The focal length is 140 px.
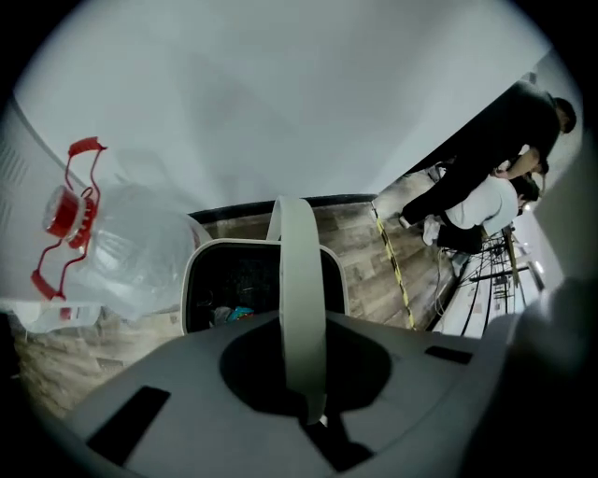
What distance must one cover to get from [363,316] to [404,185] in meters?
1.347

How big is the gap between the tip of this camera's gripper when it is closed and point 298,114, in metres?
0.341

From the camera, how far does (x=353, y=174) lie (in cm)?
52.5

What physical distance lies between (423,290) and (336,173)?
3.872ft

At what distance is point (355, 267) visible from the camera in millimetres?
731

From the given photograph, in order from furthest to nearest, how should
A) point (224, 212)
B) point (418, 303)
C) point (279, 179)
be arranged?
point (418, 303) → point (224, 212) → point (279, 179)

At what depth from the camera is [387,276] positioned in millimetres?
793

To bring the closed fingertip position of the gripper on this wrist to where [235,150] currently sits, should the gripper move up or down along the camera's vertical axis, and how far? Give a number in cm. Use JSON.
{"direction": "up", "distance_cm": 26.0}

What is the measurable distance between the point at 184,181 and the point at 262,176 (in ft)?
0.726

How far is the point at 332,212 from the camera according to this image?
2.537 feet

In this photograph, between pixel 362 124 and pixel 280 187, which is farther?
pixel 280 187

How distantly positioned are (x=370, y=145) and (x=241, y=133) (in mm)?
381

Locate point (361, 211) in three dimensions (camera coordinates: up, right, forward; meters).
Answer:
(0.177, 0.396, 0.854)

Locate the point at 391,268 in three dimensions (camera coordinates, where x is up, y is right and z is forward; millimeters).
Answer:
(-193, 600, 821)

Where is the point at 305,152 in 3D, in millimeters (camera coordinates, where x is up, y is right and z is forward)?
(240, 16, 356)

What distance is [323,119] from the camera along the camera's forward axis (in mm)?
265

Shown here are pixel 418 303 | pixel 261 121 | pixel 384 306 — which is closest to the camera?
pixel 261 121

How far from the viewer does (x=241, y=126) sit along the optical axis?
0.753ft

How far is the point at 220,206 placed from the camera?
1.553 feet

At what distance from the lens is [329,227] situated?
741 mm

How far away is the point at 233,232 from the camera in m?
0.577

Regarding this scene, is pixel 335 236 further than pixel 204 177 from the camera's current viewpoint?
Yes

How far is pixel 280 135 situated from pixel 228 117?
12.3 centimetres

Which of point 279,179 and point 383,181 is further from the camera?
point 383,181

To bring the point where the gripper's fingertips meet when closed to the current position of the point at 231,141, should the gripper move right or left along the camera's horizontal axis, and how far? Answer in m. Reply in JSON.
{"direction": "left", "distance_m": 0.156}

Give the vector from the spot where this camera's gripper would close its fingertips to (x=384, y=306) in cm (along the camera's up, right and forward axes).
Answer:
(-35.6, 50.6, 62.1)

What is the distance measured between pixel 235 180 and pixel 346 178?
1.399 feet
